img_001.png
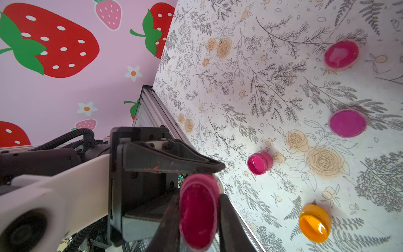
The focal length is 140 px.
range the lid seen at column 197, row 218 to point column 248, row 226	10 inches
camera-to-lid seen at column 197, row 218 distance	3 inches
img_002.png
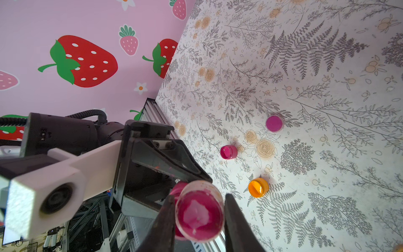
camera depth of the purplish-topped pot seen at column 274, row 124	11 inches
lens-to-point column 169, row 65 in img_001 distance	18 inches
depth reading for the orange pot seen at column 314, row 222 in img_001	7 inches
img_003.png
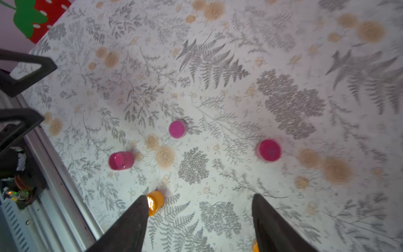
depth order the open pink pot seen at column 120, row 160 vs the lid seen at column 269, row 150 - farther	The open pink pot
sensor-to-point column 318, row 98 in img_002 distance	10 inches
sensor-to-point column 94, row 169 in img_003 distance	12 inches
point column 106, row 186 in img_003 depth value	11 inches
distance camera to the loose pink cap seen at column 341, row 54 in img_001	7 inches
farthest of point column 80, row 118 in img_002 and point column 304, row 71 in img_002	Point column 304, row 71 in img_002
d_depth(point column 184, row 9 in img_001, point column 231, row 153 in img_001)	4 inches
